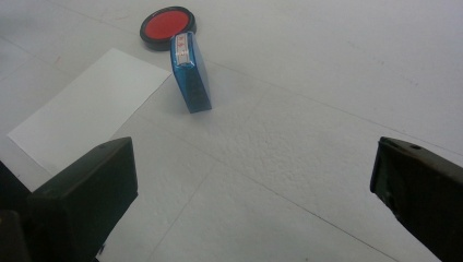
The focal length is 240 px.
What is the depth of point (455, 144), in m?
0.177
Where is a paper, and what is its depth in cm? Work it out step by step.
Pixel: (78, 121)
Endpoints: (33, 157), (147, 63)
Size in pixels = √((147 - 33)² + (157 - 63)²) = 148 px
Actual size ≈ 14.7 cm
Depth = focal length × actual size / size in pixels = 240 × 14.7 / 148 = 23.8 cm
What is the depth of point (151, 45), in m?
0.285
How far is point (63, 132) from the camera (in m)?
0.238
